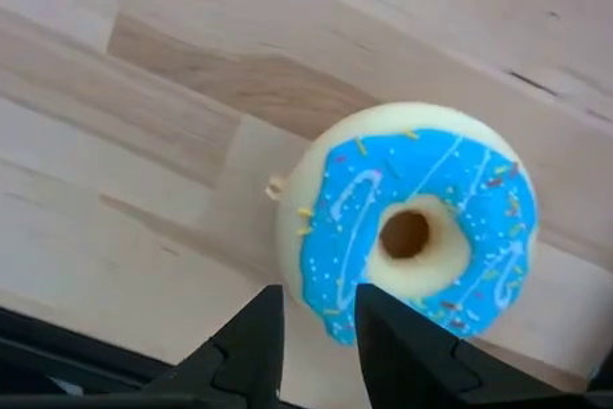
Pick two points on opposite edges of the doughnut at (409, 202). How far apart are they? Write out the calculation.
Real span ≈ 7.8 cm
Edges: (277, 229), (536, 214)
Span in the image = √((536 − 277)² + (229 − 214)²) = 259 px
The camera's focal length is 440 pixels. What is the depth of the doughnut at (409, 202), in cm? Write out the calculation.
Depth = focal length × real span ÷ span in the image = 440 × 7.8 ÷ 259 = 13.3 cm
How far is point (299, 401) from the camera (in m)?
0.18
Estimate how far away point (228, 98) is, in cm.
14.3
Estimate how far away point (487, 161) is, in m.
0.12
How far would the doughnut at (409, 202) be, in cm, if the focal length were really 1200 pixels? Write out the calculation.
Depth = focal length × real span ÷ span in the image = 1200 × 7.8 ÷ 259 = 36.1 cm
